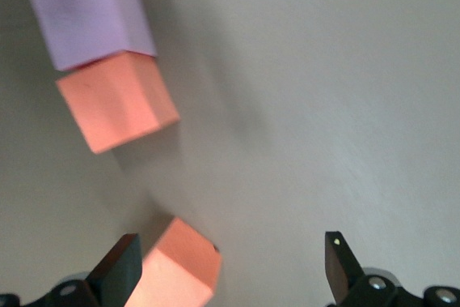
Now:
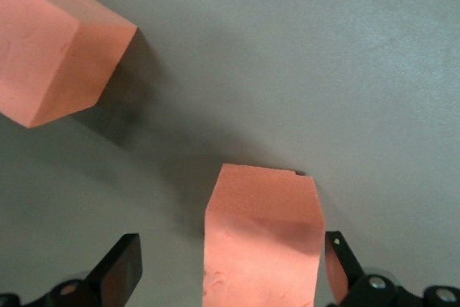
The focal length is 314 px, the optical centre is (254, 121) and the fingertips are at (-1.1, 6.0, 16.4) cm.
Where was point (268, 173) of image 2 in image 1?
[199, 240]
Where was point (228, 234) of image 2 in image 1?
[160, 269]
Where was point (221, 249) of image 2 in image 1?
[151, 275]
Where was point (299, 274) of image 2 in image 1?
out of view
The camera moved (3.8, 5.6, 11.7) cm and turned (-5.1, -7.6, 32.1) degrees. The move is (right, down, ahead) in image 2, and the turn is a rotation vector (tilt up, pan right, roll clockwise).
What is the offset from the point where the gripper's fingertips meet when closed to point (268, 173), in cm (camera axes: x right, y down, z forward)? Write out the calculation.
Match in image 1: (199, 240)
Lens distortion: small
With the camera's turn undone = (199, 240) rotated by (5.1, 7.6, -32.1) degrees = (302, 210)
Parallax in y = 210 - 173 = 37 px
Pixels from centre = 210 - 121 = 89 px
Depth = (focal length * move down - pixels from centre * move ahead) / parallax = (314 * 5.6 - 89 * 11.7) / 37 = (1758.4 - 1041.3) / 37 = 717.1 / 37 = 19.4 cm
Right of the camera = (x - centre x) * depth / focal length = (268 - 254) * 19.4 / 314 = 0.9 cm
Down from the camera = (y - centre y) * depth / focal length = (173 - 121) * 19.4 / 314 = 3.2 cm
Offset = (right, down, depth) - fingertips = (0.9, 3.2, 19.4) - (-1.1, 6.0, 16.4) = (2.0, -2.8, 3.0) cm
Between the fingers? no
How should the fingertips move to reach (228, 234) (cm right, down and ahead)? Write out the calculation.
Match in image 1: (160, 269)
Lens distortion: small
With the camera's turn undone = (160, 269) rotated by (5.1, 7.6, -32.1) degrees = (284, 250)
Parallax in x = 284 - 228 = 56 px
Pixels from centre = 284 - 254 = 30 px
Depth = (focal length * move right - pixels from centre * move ahead) / parallax = (314 * 3.8 - 30 * 11.7) / 56 = (1193.2 - 351) / 56 = 842.2 / 56 = 15.0 cm
Right of the camera = (x - centre x) * depth / focal length = (228 - 254) * 15.0 / 314 = -1.2 cm
Down from the camera = (y - centre y) * depth / focal length = (234 - 121) * 15.0 / 314 = 5.4 cm
Offset = (right, down, depth) - fingertips = (-1.2, 5.4, 15.0) - (-1.1, 6.0, 16.4) = (-0.1, -0.6, -1.4) cm
Between the fingers? yes
